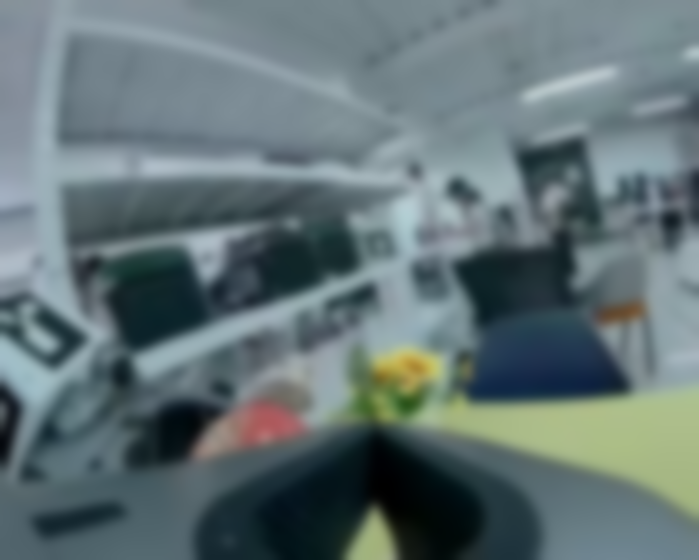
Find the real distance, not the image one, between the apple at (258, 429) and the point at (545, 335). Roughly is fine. 30 inches.
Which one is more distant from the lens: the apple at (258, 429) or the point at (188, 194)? The point at (188, 194).
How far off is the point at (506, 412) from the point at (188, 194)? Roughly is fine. 41 inches.
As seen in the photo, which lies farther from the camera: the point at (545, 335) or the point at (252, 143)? The point at (252, 143).
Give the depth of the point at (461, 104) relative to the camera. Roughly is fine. 143 inches.
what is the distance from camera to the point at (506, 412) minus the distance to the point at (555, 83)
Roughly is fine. -79 inches.
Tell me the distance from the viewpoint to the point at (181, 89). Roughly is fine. 33 inches.
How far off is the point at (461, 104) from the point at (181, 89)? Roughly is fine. 160 inches.
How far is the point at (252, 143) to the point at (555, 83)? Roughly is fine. 136 inches.
